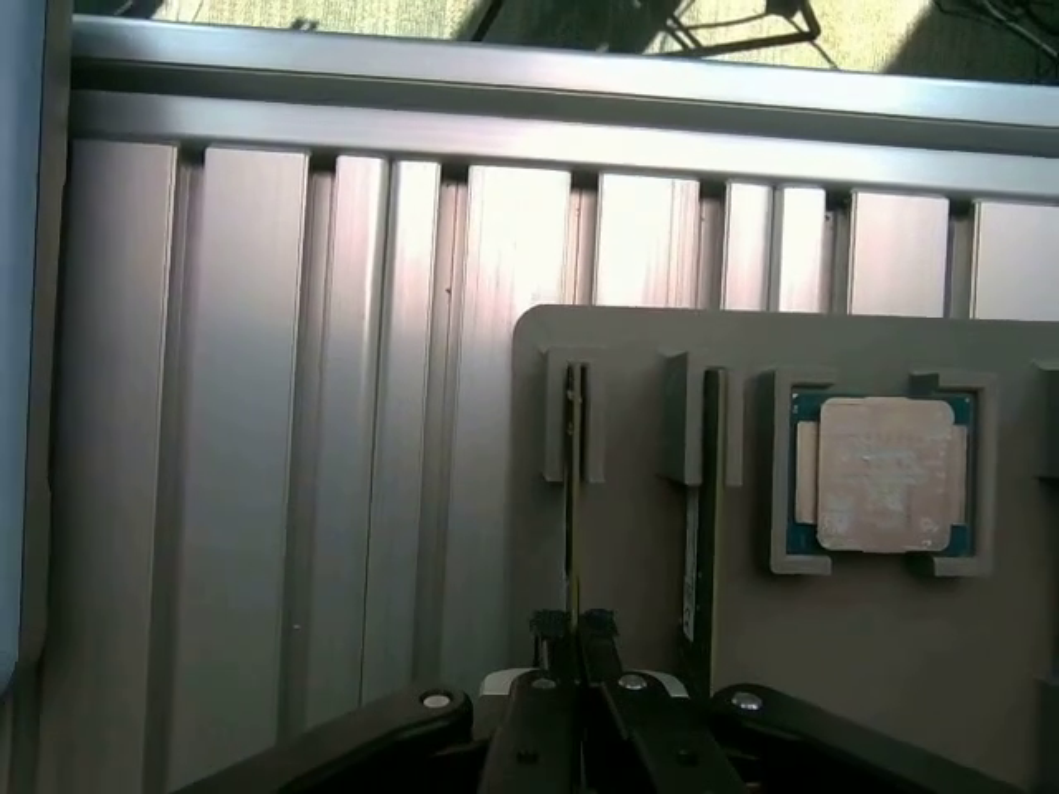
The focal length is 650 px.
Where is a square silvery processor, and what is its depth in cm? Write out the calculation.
Pixel: (887, 450)
Edge pixels: (888, 397), (888, 553)
Size in pixels = 553 - 397 = 156 px
Actual size ≈ 4.4 cm
Distance = focal length · actual size / size in pixels = 650 · 4.4 / 156 = 18.3 cm
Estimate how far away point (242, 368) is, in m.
0.20
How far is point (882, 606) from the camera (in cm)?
19.6
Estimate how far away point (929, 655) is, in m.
0.20
